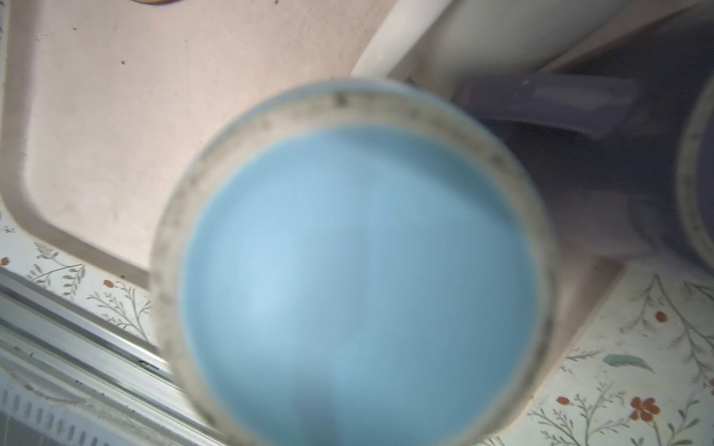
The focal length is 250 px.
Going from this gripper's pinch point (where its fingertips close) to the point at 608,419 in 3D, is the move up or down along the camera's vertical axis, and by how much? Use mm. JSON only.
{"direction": "down", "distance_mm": 79}

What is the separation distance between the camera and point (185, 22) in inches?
5.85

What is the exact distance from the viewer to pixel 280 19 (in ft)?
0.470

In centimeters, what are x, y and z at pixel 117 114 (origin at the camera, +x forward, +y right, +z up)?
(16.3, -14.7, 6.3)

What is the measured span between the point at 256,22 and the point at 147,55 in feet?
0.237

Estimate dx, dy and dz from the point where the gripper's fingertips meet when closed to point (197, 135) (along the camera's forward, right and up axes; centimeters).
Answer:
(6.6, -9.3, 10.0)

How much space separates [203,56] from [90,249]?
0.499ft

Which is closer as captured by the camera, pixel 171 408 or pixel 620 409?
pixel 620 409

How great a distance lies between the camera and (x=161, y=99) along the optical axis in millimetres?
159

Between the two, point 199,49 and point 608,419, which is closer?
point 199,49

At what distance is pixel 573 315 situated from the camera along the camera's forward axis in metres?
0.154

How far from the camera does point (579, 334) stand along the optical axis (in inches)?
5.96

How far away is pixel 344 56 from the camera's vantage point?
0.144m

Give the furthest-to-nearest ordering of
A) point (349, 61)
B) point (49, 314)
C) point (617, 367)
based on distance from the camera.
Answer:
point (49, 314), point (617, 367), point (349, 61)

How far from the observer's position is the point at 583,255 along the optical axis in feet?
0.494

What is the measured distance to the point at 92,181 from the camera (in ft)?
0.569

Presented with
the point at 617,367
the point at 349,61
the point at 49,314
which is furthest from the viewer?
the point at 49,314

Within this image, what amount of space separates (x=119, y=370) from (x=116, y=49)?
226mm

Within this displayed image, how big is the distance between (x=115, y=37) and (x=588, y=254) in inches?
12.35

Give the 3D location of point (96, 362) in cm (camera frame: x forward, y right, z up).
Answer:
(20.7, -20.5, -11.3)

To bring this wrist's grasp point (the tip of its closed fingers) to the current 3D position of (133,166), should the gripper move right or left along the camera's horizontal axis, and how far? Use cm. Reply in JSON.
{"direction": "left", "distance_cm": 14.0}

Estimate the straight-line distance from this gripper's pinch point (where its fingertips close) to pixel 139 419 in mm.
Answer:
236

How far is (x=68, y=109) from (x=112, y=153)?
0.038 metres

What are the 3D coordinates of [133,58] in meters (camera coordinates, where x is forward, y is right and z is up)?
(0.155, -0.131, 0.093)

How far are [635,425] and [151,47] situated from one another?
39.1 cm

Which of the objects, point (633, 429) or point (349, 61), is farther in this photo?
point (633, 429)

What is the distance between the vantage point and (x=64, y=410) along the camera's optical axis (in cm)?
21.7
